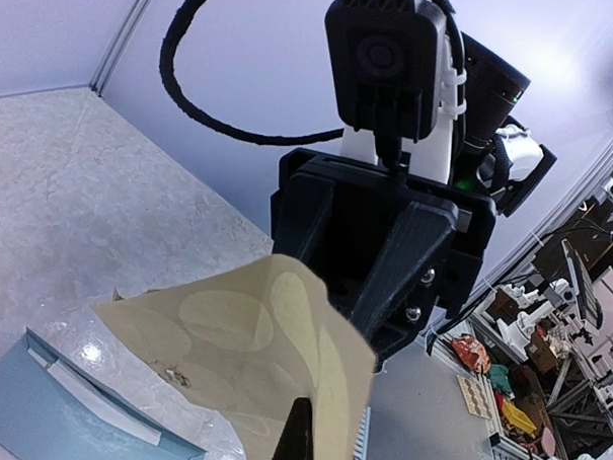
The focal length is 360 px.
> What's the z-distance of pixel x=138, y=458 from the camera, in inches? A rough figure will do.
10
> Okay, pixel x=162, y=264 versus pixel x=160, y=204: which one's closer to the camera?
pixel x=162, y=264
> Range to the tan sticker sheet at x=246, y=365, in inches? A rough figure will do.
5
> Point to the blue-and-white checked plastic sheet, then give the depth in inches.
not found
